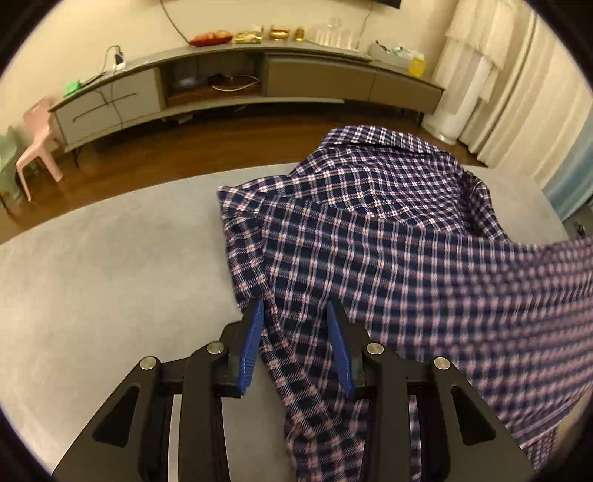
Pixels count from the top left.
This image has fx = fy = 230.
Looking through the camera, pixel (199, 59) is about 77.4 centimetres away.
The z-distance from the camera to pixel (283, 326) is 13.7 centimetres.
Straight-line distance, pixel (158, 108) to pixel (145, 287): 112.2 centimetres.
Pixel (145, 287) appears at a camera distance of 13.6 centimetres.
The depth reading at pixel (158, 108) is 82.3 centimetres.
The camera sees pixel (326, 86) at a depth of 97.7 centimetres.
